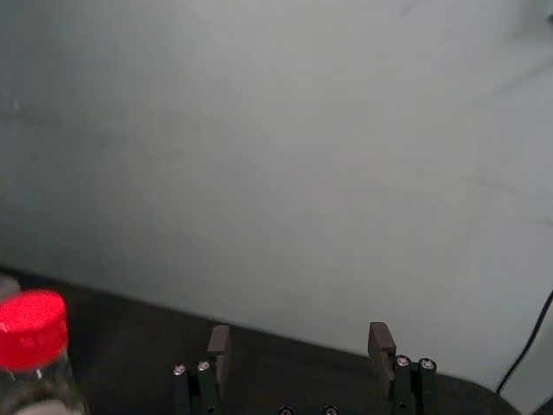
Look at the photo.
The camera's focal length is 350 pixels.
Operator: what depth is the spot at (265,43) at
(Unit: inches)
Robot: about 24.2 in
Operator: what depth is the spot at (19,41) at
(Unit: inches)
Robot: about 27.0 in
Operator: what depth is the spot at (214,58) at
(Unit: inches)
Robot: about 25.0 in
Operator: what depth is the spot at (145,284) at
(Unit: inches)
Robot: about 32.1 in
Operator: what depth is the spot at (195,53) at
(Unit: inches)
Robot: about 25.2 in
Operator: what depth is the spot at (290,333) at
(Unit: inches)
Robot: about 31.2 in
